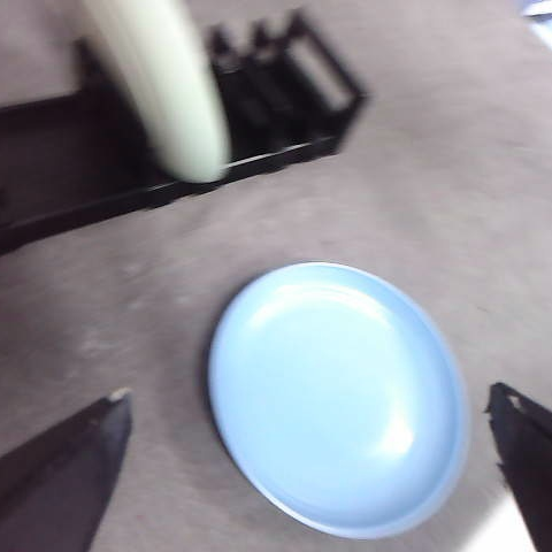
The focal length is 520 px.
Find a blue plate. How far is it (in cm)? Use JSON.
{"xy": [337, 397], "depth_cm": 39.8}
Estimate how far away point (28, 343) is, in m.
0.343
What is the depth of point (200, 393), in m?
0.369
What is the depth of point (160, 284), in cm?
39.9
